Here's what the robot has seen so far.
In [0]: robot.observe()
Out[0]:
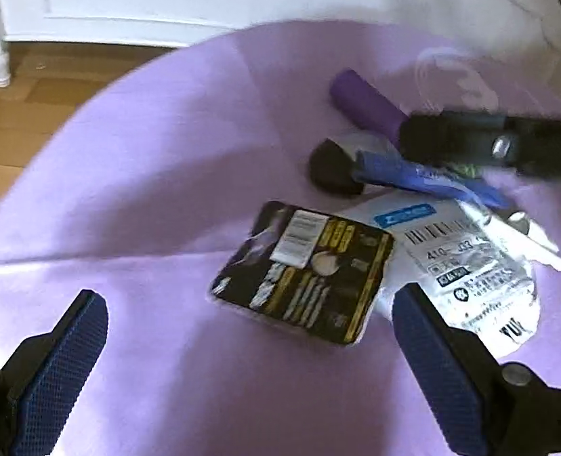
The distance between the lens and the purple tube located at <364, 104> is 245 millimeters.
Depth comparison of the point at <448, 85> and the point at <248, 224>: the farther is the point at <448, 85>.
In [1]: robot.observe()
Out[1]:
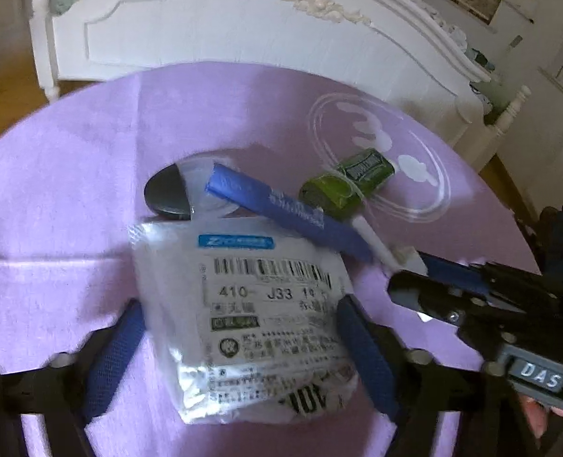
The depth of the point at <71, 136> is 142 millimeters.
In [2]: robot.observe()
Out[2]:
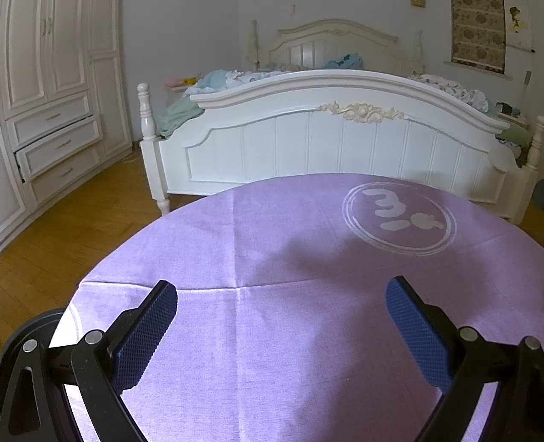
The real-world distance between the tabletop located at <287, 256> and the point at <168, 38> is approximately 2940 millimeters.
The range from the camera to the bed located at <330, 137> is 984 millimeters.
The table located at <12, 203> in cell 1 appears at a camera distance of 105 millimeters.
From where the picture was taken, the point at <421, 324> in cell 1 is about 157 millimeters away.
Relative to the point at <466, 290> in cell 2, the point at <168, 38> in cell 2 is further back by 1934 millimeters.
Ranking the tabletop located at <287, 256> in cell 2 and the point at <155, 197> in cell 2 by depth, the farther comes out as the point at <155, 197> in cell 2.
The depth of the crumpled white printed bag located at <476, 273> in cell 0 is 171 millimeters.
